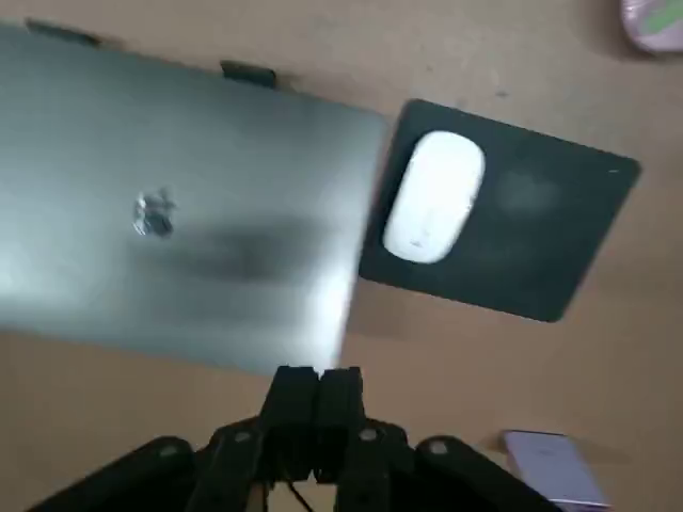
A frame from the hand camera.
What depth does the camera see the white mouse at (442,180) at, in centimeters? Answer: 32 centimeters
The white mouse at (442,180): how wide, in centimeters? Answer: 6 centimeters
